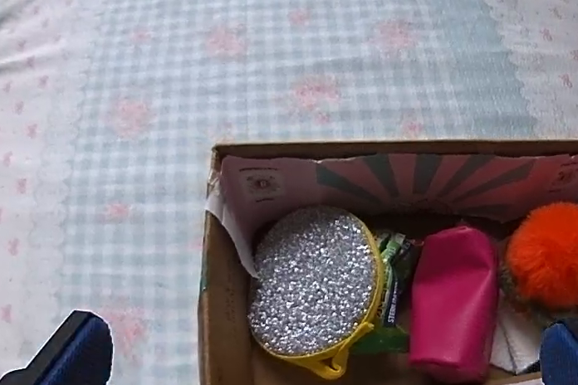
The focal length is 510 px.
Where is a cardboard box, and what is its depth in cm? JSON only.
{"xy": [229, 329], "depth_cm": 30.1}
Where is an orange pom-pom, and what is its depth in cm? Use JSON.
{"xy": [557, 252], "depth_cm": 31.5}
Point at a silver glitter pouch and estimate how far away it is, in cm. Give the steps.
Position in the image: (316, 281)
Opposite edges: (299, 366), (334, 208)
Apparent span = √((334 - 299)² + (366 - 208)²) = 162 px
Actual span ≈ 11.0 cm
Depth = focal length · actual span / apparent span = 510 · 11.0 / 162 = 34.6 cm
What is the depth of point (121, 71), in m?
0.482
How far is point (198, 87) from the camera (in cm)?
47.1
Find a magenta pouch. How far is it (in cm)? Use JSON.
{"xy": [453, 300], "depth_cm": 32.2}
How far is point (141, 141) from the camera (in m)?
0.442
